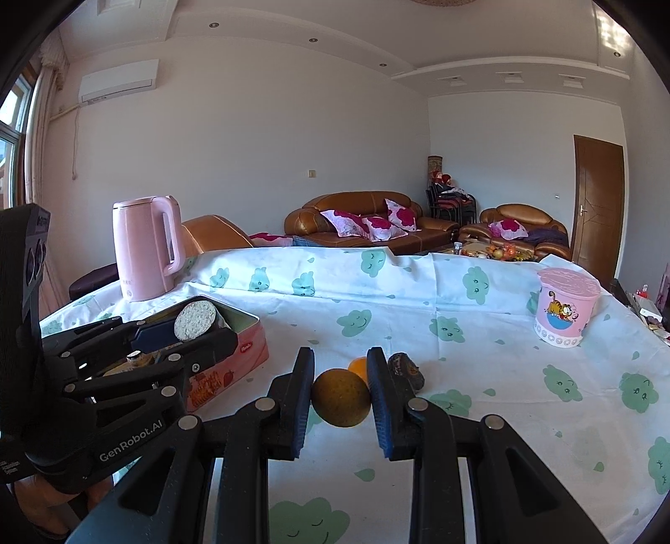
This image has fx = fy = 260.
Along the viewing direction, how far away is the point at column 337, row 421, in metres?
Close to 0.097 metres.

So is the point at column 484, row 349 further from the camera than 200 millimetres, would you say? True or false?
True.

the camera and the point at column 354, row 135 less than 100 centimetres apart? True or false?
False.

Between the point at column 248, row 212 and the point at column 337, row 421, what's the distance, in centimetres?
Straight line: 256.9 centimetres.

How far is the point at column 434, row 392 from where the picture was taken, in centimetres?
I'd say 21.6 centimetres.

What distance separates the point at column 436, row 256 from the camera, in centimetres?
Around 41.7 centimetres.

